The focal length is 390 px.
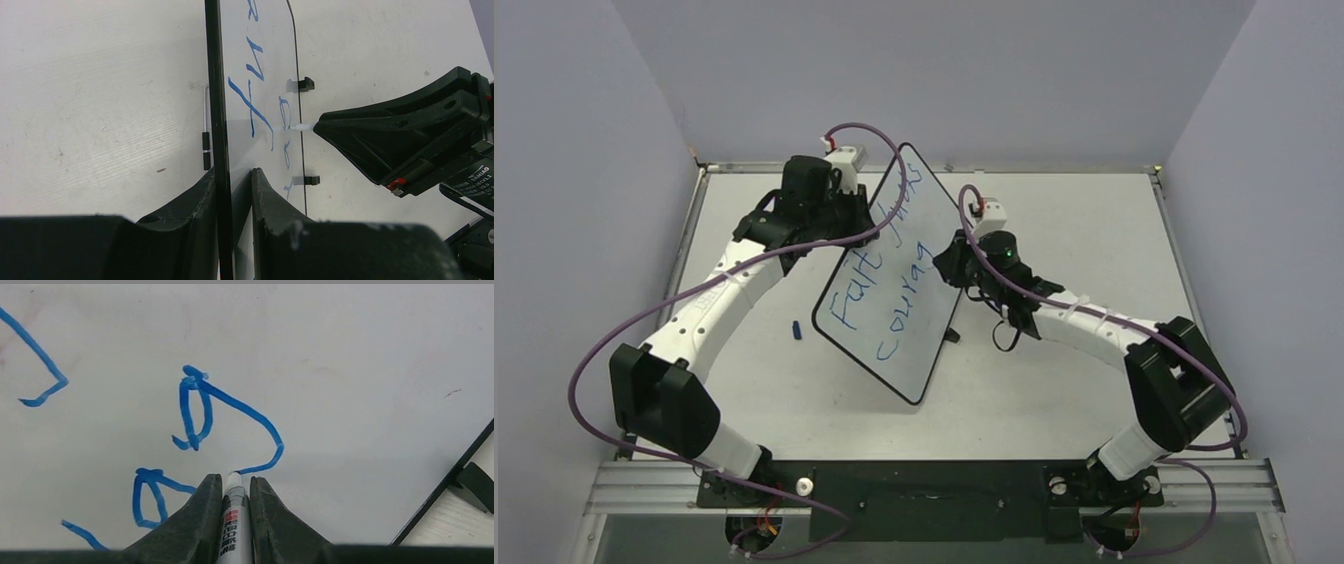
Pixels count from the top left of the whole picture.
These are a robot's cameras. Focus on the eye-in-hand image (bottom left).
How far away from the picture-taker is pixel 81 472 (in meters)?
0.158

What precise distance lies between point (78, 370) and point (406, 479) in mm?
171

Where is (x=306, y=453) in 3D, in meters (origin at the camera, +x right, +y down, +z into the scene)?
(0.028, 0.014, 0.186)

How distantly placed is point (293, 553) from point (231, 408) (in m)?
0.100

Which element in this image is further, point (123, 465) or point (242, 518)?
point (123, 465)

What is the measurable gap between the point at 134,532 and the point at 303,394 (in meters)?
0.098

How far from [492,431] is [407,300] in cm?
9.8

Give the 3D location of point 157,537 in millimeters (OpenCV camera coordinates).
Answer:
(-20, 25, 84)

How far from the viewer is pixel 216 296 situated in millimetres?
154

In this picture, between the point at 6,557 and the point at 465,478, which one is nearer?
the point at 6,557

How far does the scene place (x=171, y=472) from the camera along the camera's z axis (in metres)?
0.169

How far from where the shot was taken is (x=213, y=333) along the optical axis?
15.8 cm

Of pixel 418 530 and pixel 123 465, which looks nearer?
pixel 123 465

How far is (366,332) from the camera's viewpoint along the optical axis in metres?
0.177

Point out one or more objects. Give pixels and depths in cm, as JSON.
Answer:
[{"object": "white marker", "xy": [231, 553], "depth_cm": 9.1}]

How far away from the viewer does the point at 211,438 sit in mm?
170

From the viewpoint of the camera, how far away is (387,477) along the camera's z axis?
20.4 cm

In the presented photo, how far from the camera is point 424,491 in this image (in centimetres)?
21.5
